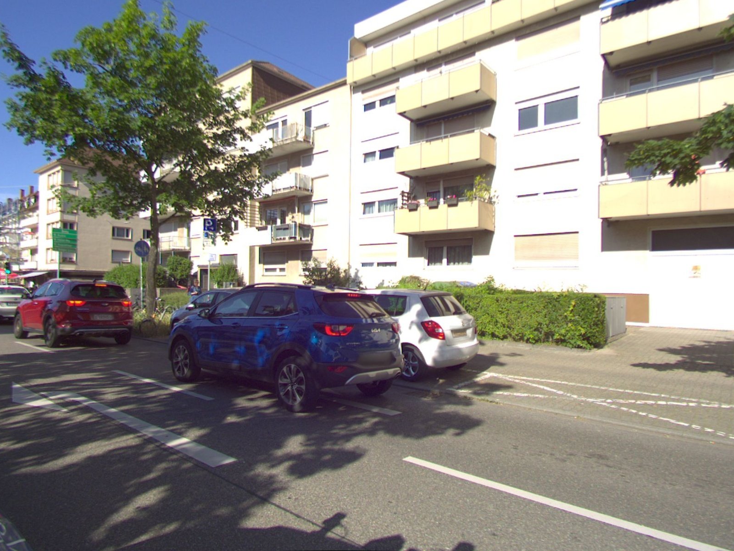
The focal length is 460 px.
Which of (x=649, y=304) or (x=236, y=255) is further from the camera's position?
(x=236, y=255)

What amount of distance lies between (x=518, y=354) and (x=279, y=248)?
1997 centimetres

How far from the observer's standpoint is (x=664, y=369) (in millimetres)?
8661

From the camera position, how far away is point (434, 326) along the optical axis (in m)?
7.46

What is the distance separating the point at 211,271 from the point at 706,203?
1072 inches

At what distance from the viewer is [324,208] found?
85.6 ft

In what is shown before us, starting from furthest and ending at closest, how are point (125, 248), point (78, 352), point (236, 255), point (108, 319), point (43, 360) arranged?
point (125, 248)
point (236, 255)
point (108, 319)
point (78, 352)
point (43, 360)

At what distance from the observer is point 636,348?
432 inches

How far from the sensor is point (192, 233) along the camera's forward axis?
33.6 metres

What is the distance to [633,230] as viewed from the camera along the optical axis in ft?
54.3

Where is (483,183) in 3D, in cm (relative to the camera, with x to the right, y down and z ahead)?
(478, -367, 1919)

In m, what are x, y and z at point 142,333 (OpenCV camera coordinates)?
(-6.79, 1.69, 13.47)

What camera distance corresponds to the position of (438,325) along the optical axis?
7515 millimetres

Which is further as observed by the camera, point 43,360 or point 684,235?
point 684,235

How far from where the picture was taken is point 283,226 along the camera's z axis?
2560 cm

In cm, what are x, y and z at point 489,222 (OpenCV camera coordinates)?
(505, -216, 1927)

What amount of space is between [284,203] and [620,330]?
1996 cm

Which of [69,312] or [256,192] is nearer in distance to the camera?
[69,312]

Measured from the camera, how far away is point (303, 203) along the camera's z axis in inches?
1064

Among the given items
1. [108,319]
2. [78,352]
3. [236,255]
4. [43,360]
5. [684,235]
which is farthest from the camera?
[236,255]

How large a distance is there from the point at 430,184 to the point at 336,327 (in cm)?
1759

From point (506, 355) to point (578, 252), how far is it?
927 centimetres

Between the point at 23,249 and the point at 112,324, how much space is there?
62267mm
